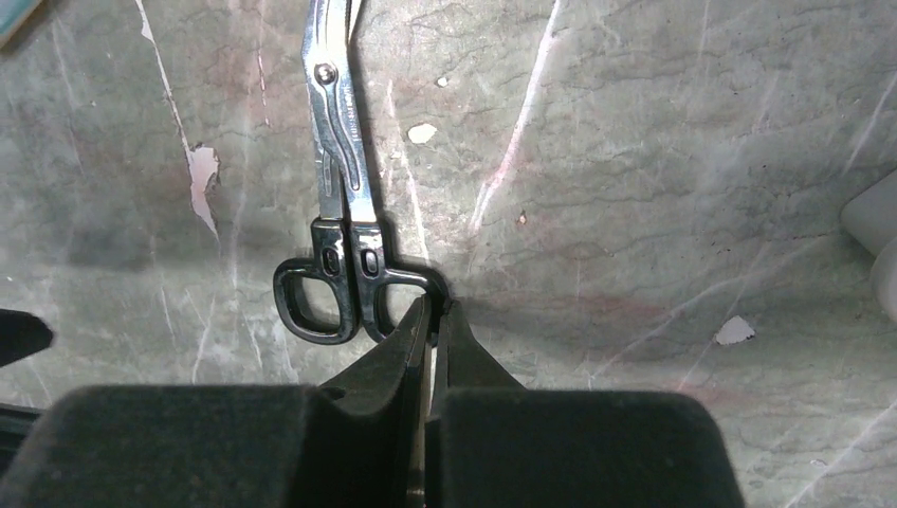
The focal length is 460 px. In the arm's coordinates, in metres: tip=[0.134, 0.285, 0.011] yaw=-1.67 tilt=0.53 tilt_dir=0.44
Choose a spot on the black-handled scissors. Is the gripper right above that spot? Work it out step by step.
Black-handled scissors: at (343, 180)
Going straight down, the gripper lands at: (443, 303)
Offset right in the image ≈ -0.030 m
Offset up in the image ≈ 0.041 m
Image right, in the arm's axes = (cos(yaw), sin(yaw)) = (cos(-1.67), sin(-1.67)) = (-0.099, -0.995)
Image up, in the arm's axes = (-sin(yaw), cos(yaw)) = (0.995, -0.099)
Move = offset right × image right + offset up × image up = -0.030 × (-0.099, -0.995) + 0.041 × (0.995, -0.099) = (0.044, 0.026) m
New position = tip + move = (0.134, 0.285) + (0.044, 0.026) = (0.178, 0.311) m
Length of the move = √(0.044² + 0.026²) = 0.051 m
Lined up (within 0.02 m)? 0.051 ≥ 0.02, so no
